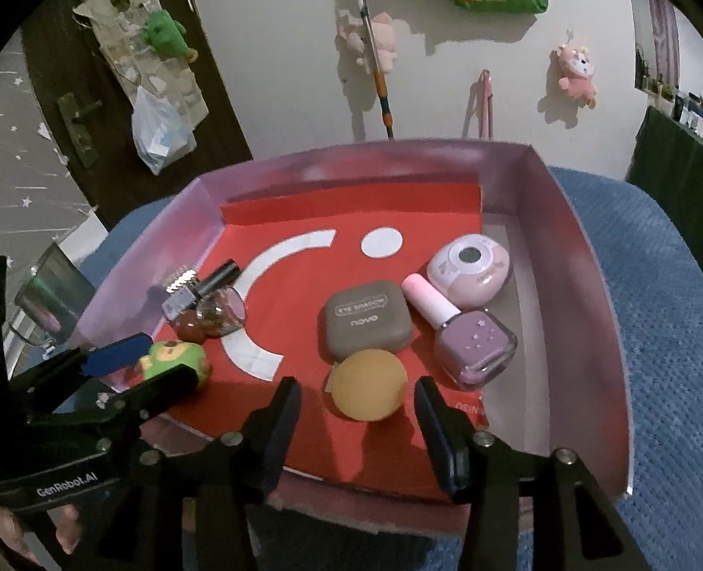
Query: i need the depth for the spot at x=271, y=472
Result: 7.1 centimetres
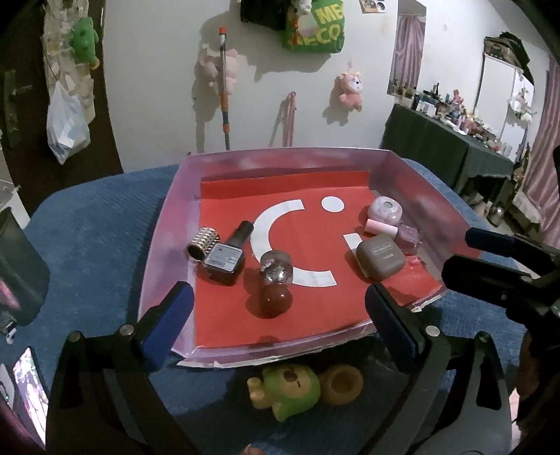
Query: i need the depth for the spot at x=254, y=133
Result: 119.9 centimetres
